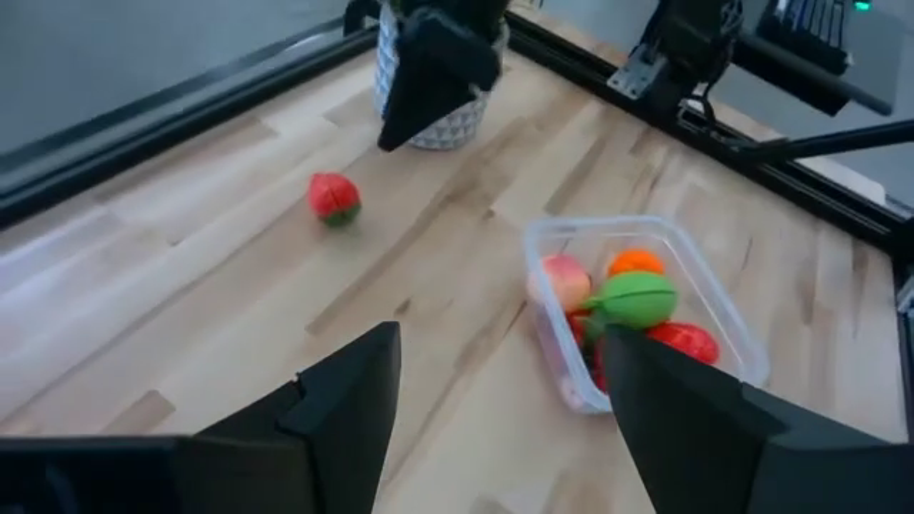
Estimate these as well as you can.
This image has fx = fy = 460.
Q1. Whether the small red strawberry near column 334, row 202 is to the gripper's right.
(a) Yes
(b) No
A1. (b)

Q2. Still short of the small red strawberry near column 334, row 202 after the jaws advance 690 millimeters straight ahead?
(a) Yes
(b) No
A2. (b)

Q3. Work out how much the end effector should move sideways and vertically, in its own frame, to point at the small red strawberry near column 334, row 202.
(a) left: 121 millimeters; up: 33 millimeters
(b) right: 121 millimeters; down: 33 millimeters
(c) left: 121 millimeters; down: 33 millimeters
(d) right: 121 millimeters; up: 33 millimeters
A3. (c)

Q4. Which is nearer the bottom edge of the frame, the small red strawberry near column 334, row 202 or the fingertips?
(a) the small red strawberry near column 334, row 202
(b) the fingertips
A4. (b)

